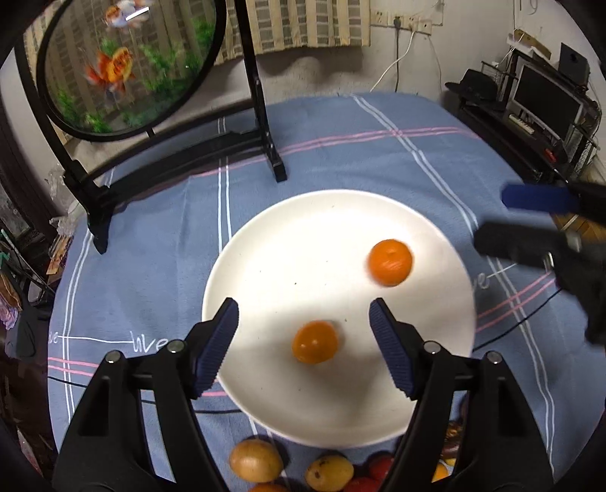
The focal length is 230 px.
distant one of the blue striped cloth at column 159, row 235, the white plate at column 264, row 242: blue striped cloth
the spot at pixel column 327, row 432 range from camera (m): 0.133
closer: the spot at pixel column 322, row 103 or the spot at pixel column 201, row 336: spot at pixel column 201, row 336
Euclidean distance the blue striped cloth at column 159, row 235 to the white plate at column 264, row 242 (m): 0.170
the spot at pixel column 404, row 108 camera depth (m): 0.414
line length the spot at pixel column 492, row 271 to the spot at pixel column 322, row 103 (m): 0.450
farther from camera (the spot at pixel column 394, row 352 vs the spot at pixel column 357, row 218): spot at pixel column 357, row 218
